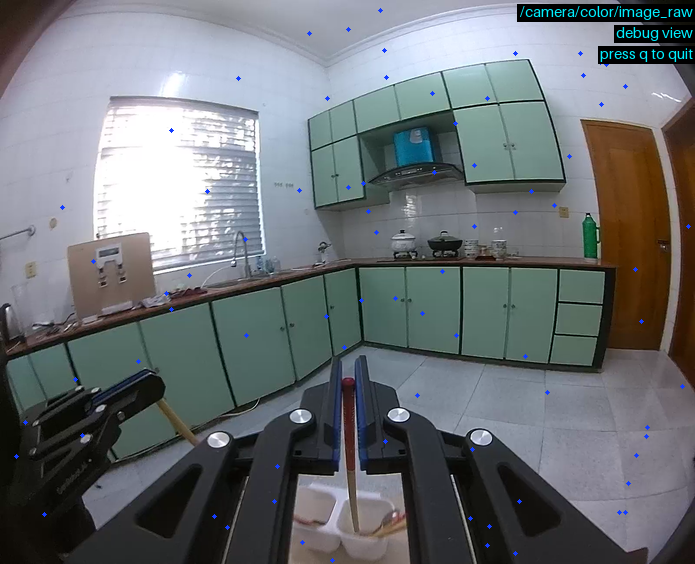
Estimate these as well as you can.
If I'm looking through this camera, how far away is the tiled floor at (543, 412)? Approx. 1.09 meters
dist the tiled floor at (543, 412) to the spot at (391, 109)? Approx. 2.50 meters
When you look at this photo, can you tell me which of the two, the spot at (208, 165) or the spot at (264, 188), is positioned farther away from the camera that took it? The spot at (264, 188)
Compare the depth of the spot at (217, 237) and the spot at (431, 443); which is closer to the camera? The spot at (431, 443)
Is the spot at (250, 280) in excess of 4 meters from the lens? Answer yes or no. No
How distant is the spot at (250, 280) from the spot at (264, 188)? Approx. 0.93 meters
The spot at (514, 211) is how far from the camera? Approx. 1.89 meters
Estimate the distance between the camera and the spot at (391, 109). Approx. 1.88 meters
